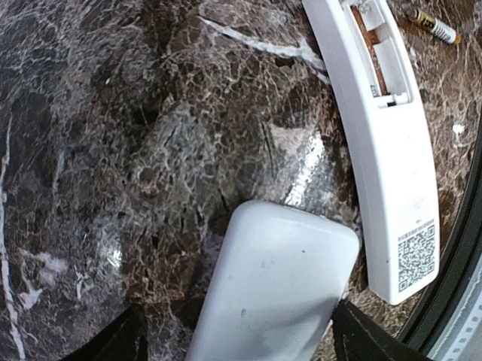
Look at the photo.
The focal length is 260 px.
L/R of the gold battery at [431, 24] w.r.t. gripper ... right
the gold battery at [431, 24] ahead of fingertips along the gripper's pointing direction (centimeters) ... 7.0
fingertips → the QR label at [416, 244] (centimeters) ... 8.1
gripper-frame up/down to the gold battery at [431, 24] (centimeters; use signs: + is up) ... 13.1
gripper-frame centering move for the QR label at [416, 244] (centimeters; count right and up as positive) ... [7.7, 2.5]
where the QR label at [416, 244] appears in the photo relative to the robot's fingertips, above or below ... above
